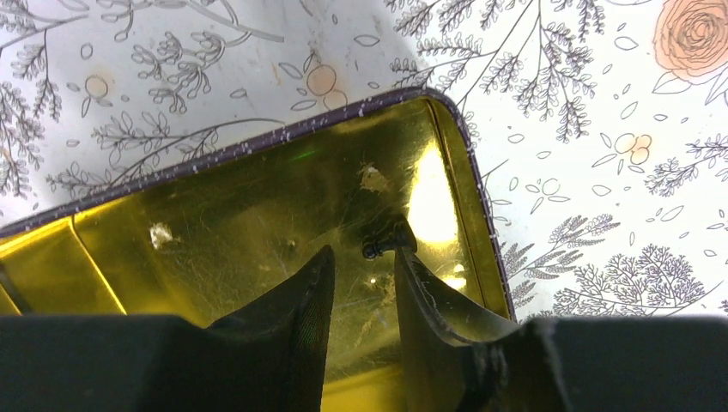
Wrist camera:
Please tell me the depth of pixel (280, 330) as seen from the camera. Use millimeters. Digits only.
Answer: 68
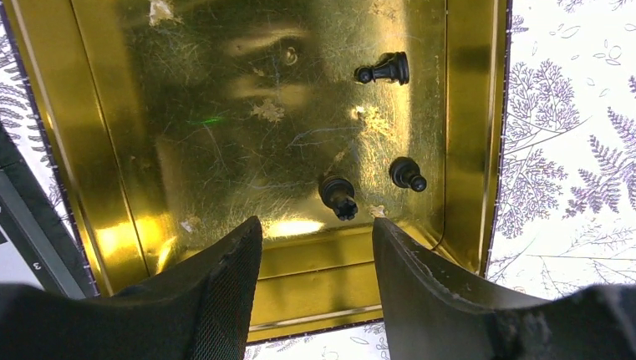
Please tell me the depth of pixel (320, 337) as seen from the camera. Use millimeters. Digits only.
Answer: 229
